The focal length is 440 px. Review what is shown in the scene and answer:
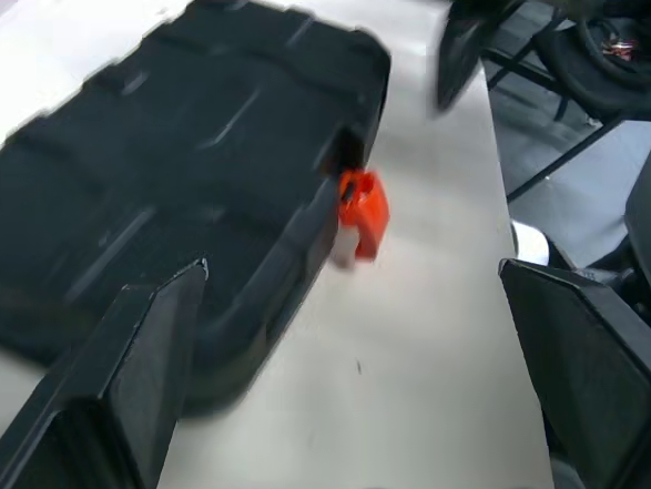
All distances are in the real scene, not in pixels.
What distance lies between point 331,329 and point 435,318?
55 mm

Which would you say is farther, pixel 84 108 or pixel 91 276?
pixel 84 108

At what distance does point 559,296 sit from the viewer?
8.0 centimetres

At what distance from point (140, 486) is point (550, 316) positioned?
0.078 metres

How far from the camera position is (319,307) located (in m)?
0.212

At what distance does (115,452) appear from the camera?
0.204ft

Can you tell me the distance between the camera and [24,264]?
0.462ft

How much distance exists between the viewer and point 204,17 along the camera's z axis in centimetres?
24.9

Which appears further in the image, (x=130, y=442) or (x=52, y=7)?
(x=52, y=7)

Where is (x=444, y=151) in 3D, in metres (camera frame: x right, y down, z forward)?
(0.083, -0.065, 0.307)

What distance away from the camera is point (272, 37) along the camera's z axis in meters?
0.244

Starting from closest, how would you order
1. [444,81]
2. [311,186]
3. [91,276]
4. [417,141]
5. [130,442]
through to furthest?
[130,442] < [91,276] < [311,186] < [444,81] < [417,141]

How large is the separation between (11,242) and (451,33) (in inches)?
8.67

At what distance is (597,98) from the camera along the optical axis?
1.121m

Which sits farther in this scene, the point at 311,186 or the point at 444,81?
the point at 444,81

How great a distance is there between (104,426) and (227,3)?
26.5 centimetres

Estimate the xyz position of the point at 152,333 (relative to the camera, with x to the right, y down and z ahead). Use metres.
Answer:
(-0.029, 0.015, 0.072)

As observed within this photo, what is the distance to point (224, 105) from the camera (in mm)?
203

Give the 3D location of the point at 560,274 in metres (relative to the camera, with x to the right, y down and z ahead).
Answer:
(0.045, 0.006, 0.083)

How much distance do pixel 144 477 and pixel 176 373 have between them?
0.063ft

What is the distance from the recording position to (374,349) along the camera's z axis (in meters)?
0.204

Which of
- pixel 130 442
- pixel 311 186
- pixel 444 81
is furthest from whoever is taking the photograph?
pixel 444 81
